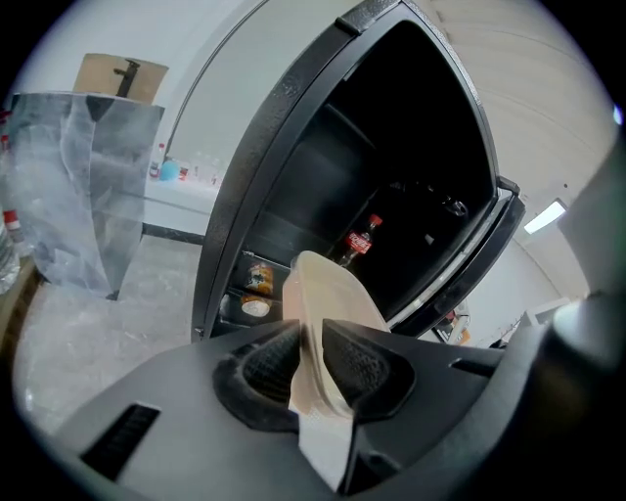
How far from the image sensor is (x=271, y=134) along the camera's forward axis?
0.09 metres

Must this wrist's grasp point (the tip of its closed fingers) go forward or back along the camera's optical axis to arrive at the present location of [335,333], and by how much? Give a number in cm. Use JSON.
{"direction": "back", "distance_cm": 2.3}

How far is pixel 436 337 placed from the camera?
93.67 inches

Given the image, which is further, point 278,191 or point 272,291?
point 278,191

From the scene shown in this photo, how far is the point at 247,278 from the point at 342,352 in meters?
0.27

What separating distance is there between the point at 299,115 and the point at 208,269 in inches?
6.50

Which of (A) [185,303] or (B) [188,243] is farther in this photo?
(B) [188,243]

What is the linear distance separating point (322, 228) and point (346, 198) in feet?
0.43

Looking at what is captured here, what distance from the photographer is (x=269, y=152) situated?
3.80 inches

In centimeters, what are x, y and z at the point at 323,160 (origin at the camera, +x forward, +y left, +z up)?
(39.0, -2.6, 25.0)

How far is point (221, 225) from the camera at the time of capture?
0.386ft

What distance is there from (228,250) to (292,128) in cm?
11.9

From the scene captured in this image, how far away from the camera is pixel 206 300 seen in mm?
161

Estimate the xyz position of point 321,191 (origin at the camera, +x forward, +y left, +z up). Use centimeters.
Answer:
(43.9, -2.2, 17.5)

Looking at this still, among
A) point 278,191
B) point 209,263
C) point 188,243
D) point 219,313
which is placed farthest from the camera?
point 188,243

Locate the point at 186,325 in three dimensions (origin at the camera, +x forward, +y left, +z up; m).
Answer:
(0.587, 0.676, -0.411)

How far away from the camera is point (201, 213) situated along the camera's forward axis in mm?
910

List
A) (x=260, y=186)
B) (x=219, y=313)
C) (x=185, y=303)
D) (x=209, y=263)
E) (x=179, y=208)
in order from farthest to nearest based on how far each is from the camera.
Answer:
1. (x=179, y=208)
2. (x=185, y=303)
3. (x=219, y=313)
4. (x=209, y=263)
5. (x=260, y=186)

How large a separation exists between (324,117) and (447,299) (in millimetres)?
523

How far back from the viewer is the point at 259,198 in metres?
0.12

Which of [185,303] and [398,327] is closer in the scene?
[398,327]

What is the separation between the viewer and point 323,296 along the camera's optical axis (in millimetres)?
165

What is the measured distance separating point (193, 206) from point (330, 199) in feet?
3.25

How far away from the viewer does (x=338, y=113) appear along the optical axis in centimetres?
32.2

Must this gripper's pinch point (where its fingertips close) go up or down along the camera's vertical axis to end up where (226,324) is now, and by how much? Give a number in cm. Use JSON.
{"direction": "down", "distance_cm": 10.4}

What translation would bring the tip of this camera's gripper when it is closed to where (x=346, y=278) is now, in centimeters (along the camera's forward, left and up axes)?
(8.7, -3.6, 1.2)

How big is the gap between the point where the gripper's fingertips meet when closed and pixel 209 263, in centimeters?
12.4
